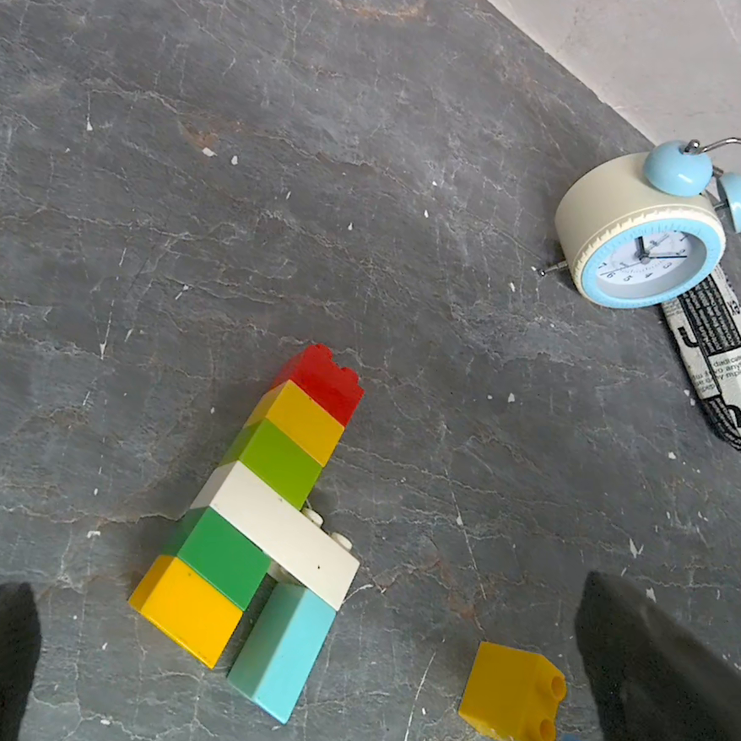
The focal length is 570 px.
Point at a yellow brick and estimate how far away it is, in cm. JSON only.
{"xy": [179, 601], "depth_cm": 19.6}
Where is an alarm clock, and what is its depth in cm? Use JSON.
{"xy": [640, 218], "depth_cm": 31.7}
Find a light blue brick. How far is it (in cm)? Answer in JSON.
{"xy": [280, 650], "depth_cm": 20.4}
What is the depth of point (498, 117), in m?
0.416
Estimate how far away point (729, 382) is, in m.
0.381
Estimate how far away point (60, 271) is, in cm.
24.6
